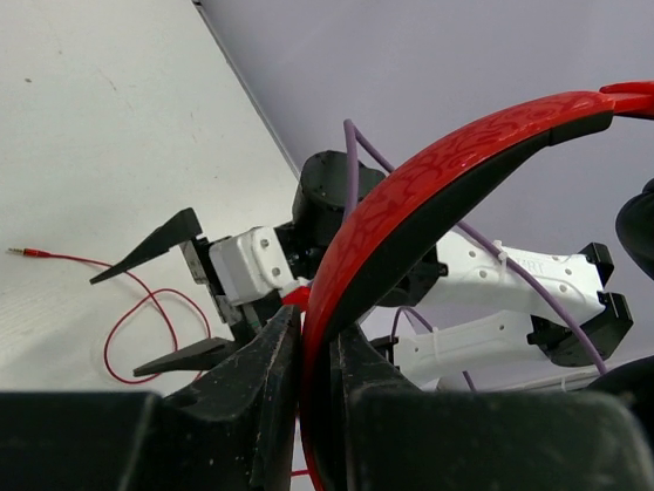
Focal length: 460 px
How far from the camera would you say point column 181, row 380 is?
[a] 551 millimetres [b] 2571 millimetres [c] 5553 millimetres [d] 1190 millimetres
a
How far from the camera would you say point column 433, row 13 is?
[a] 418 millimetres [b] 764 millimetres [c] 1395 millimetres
b
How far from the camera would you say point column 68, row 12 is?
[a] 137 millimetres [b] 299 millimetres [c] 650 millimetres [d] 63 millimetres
c
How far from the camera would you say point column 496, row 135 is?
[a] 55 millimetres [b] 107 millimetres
b
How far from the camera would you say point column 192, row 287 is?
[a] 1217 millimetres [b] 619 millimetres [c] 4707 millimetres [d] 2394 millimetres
b
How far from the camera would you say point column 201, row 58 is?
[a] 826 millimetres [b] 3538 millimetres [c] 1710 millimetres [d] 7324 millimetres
a
